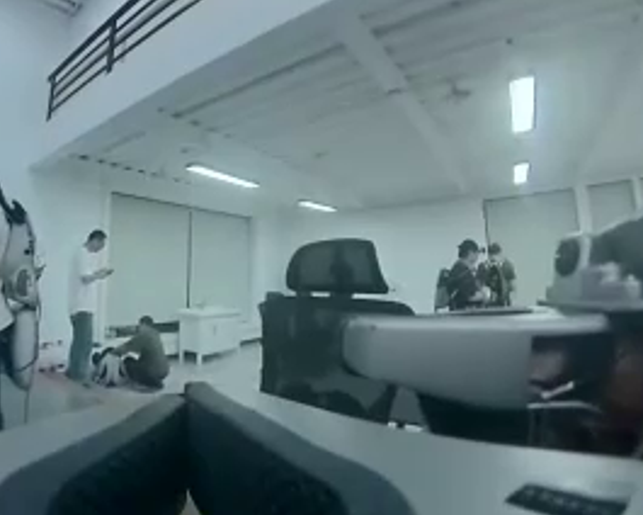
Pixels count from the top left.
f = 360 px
Please tell me whether the spot at pixel [161, 66] or the spot at pixel [251, 210] is farther from the camera. Answer in a sentence. As for the spot at pixel [161, 66] and the spot at pixel [251, 210], the farther away is the spot at pixel [251, 210].
The spot at pixel [270, 137] and the spot at pixel [282, 74]: which is further from the camera? Answer in a sentence. Between the spot at pixel [270, 137] and the spot at pixel [282, 74], the greater distance from the camera belongs to the spot at pixel [270, 137].
Estimate the camera's range to the spot at pixel [117, 368]. (Unit: feet) Answer in a sentence. The camera is separated from the spot at pixel [117, 368] by 12.2 ft.
